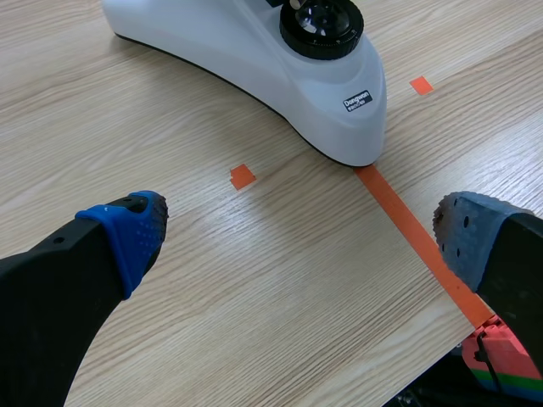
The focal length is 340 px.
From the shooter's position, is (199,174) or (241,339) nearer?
(241,339)

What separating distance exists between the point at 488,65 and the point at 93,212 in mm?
420

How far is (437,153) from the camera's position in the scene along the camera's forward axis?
31.0 cm

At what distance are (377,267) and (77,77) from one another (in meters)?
0.32

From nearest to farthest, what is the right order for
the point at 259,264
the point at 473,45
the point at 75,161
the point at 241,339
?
the point at 241,339, the point at 259,264, the point at 75,161, the point at 473,45

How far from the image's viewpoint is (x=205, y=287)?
25.0cm

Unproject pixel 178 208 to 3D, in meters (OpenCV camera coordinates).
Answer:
(-0.078, -0.001, 0.272)

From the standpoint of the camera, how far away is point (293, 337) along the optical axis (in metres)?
0.24

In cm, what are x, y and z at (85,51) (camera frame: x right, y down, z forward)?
(-18.7, -15.7, 32.6)

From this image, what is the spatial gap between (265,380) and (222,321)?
50 millimetres

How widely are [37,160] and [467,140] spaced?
0.39 metres

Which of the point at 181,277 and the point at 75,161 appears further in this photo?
the point at 75,161

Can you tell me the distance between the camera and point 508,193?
0.30 metres

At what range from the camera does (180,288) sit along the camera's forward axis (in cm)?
24.9

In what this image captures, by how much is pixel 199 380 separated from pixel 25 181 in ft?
0.70

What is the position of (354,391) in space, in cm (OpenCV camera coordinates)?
(5.6, 12.7, 23.0)

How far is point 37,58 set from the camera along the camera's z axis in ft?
1.05

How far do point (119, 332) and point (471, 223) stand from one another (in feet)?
0.76

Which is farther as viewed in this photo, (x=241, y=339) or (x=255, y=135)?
(x=255, y=135)

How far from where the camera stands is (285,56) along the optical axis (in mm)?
249

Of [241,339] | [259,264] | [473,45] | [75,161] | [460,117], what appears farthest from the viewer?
[473,45]

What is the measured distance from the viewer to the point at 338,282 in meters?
0.26

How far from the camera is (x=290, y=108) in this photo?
270 mm
